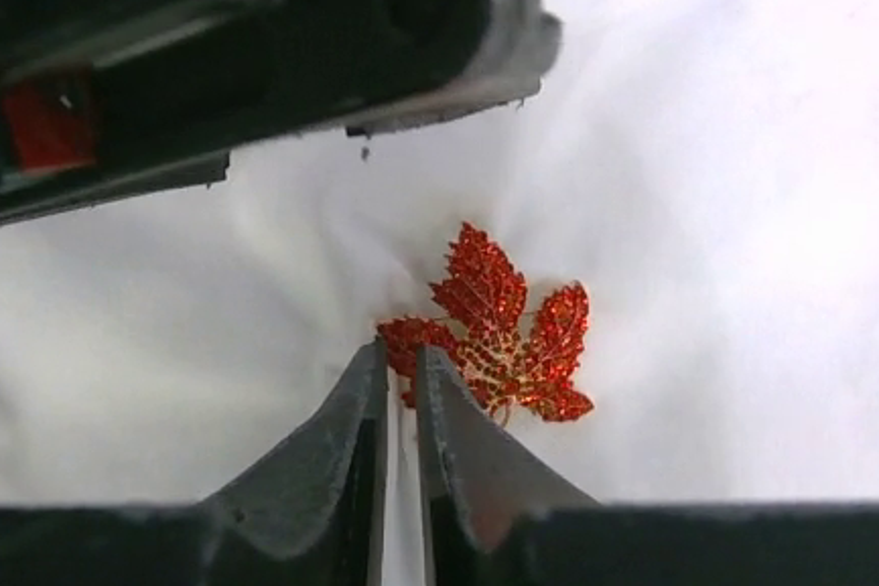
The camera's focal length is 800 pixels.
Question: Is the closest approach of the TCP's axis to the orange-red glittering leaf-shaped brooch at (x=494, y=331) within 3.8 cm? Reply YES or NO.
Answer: YES

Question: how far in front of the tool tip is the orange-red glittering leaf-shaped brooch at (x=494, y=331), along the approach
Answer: Close to 1.6 cm.

